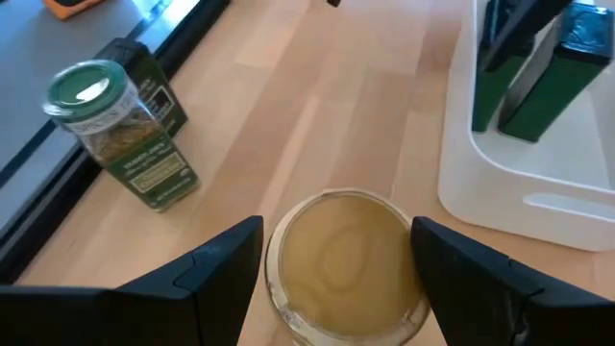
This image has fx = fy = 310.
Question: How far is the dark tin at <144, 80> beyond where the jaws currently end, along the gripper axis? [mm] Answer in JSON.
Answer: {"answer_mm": 147}

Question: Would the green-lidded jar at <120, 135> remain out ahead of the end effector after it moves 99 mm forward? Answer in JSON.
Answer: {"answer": false}

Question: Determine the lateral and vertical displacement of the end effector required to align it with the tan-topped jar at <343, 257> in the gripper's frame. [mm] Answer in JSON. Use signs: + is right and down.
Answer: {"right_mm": 1, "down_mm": 8}

